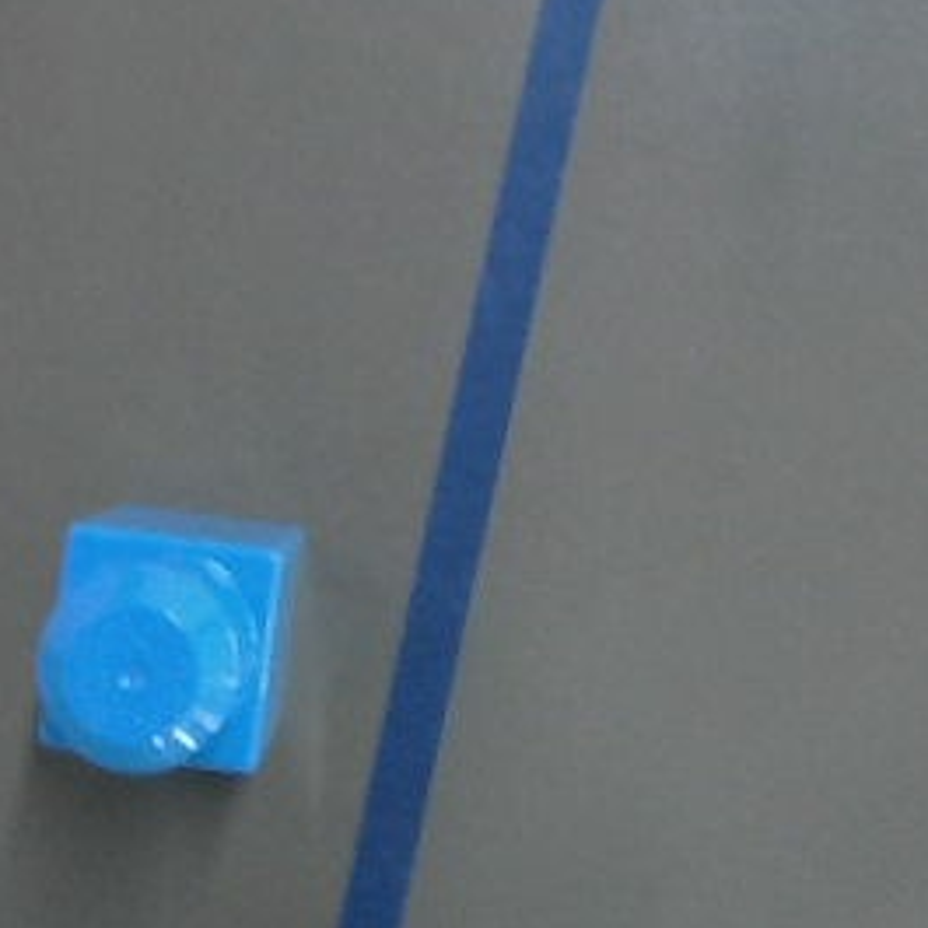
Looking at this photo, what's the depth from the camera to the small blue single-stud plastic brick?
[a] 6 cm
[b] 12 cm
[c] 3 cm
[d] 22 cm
d
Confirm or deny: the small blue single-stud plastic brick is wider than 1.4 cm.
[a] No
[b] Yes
b
